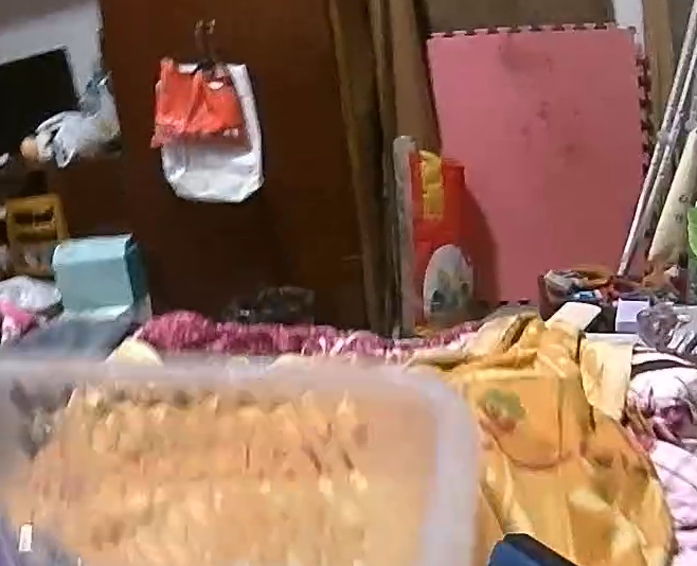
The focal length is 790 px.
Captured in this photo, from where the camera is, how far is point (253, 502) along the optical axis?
1.218 ft

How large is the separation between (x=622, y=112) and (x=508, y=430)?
1.968 meters

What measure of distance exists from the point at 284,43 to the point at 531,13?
2.986ft

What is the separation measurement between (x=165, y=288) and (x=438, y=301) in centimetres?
92.2

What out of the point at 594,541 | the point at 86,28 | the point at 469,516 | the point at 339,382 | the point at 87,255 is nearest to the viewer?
the point at 469,516

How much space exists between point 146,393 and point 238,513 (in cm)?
7.4

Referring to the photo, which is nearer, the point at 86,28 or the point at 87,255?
the point at 87,255

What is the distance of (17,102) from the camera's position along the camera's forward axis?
287.2 cm

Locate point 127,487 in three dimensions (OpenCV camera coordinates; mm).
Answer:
(-112, 104, 385)

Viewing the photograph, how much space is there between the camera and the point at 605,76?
2536 mm

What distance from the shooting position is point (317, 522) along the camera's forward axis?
36.2cm

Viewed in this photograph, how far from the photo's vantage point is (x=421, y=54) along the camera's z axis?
263.4 cm

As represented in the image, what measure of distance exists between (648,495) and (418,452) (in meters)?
0.576

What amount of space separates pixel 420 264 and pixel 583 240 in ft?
1.994

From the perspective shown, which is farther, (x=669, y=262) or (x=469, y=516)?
(x=669, y=262)

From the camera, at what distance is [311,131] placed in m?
2.398

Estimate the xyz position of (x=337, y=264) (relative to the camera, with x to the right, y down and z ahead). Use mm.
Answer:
(-35, -59, 2502)

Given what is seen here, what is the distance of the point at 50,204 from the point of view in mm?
2696

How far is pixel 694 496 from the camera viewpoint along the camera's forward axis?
82.8 cm

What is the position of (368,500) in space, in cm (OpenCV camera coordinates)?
(1.0, 9.9, 35.5)

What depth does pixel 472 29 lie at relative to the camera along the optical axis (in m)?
2.668

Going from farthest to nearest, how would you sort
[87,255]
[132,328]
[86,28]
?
[86,28] > [87,255] > [132,328]

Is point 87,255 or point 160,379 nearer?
point 160,379
